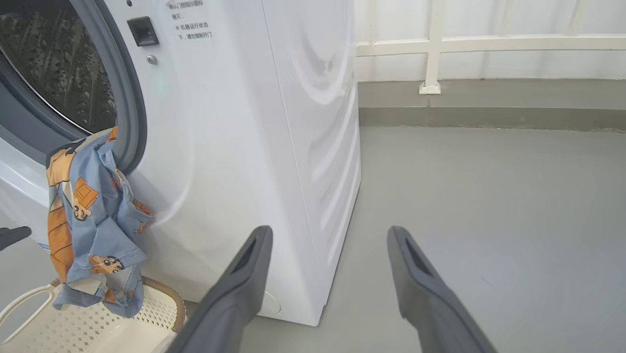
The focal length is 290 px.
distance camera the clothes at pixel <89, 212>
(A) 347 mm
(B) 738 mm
(A) 347 mm
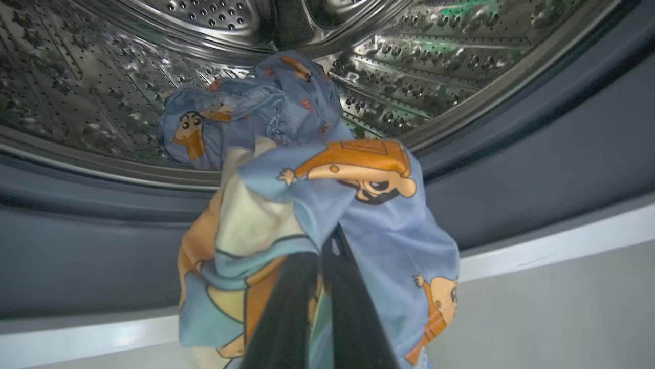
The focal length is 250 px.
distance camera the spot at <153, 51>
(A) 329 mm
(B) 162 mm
(A) 329 mm
